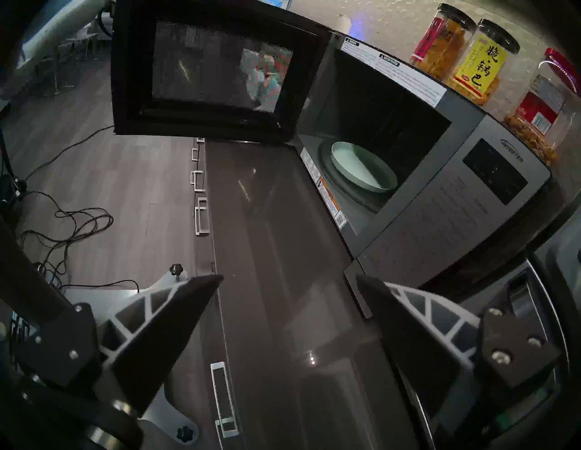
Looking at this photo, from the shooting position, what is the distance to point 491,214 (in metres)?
0.17

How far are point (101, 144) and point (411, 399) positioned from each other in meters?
2.28

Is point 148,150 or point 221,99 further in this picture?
point 148,150

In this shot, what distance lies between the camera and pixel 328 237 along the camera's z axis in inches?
16.95

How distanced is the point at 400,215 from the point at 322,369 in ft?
0.73

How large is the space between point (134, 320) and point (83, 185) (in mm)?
1777

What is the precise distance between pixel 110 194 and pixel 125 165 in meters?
0.32

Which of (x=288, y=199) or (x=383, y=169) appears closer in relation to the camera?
(x=288, y=199)

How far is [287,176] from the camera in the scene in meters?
0.52

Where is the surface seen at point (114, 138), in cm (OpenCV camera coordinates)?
(-145.1, -68.4, 165.1)

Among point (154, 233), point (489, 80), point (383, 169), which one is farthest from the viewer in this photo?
point (154, 233)

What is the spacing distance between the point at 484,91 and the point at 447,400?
0.51 metres

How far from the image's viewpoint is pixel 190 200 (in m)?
1.46

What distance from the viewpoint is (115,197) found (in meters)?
1.29

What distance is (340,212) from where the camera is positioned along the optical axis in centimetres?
43.2

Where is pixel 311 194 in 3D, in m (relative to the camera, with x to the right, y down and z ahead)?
(0.056, -0.058, 0.504)

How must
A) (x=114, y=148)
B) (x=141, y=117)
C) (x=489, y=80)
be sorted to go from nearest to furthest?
(x=489, y=80)
(x=141, y=117)
(x=114, y=148)

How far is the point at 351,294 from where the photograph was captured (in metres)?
0.36

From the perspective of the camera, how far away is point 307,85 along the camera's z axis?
1.645 feet

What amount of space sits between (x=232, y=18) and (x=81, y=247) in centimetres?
130.3

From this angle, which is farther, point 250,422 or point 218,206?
point 218,206

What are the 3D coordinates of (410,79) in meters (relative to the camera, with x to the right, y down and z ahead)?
(0.175, -0.201, 0.283)

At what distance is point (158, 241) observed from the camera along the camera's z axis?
3.919 ft
